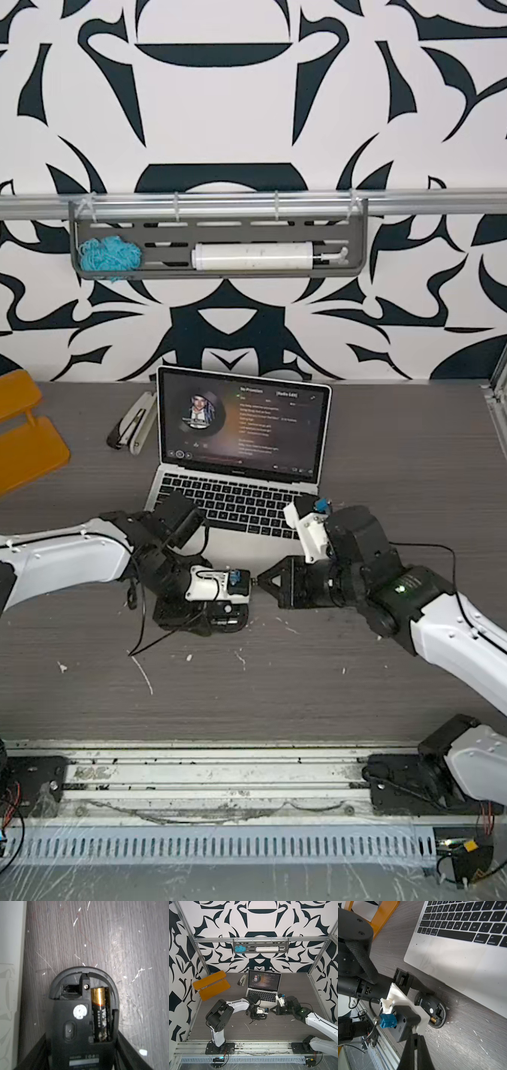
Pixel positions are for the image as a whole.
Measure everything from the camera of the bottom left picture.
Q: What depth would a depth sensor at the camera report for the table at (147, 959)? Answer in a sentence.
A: The camera is 0.105 meters from the table at (147, 959).
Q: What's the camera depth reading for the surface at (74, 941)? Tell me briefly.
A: About 0.098 meters from the camera.
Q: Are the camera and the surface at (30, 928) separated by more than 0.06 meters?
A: yes
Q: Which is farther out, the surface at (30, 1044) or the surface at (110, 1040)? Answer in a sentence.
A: The surface at (30, 1044) is deeper.
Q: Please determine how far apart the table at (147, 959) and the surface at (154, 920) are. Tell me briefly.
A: Close to 0.041 meters.
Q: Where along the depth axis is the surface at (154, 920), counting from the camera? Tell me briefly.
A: About 0.104 meters.
